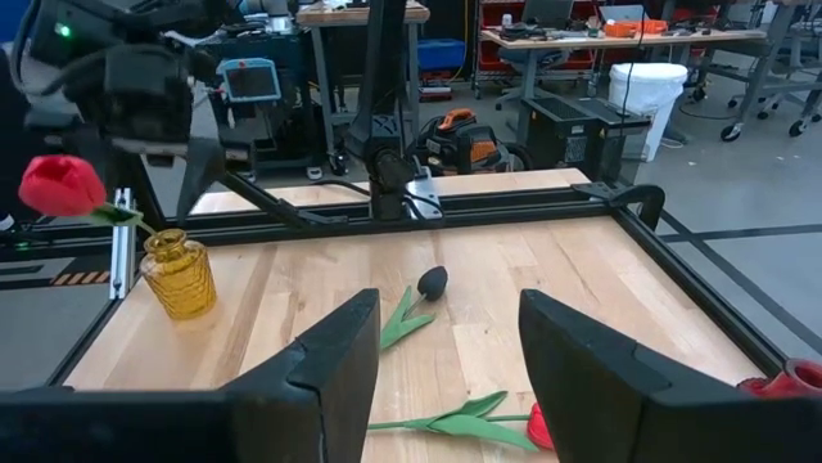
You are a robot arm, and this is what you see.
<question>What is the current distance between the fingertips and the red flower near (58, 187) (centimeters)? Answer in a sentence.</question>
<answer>The red flower near (58, 187) lies roughly 35.8 cm from the fingertips.</answer>
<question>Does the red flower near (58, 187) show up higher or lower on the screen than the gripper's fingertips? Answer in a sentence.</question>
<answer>In the picture, the red flower near (58, 187) appears higher than the gripper's fingertips.</answer>
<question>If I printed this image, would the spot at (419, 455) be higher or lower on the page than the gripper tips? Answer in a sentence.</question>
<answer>In the image, the spot at (419, 455) appears lower than the gripper tips.</answer>
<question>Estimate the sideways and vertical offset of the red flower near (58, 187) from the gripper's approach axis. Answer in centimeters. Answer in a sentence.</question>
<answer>To center the red flower near (58, 187) on the tool axis, the gripper moves 28.6 cm left and 2.3 cm down.</answer>
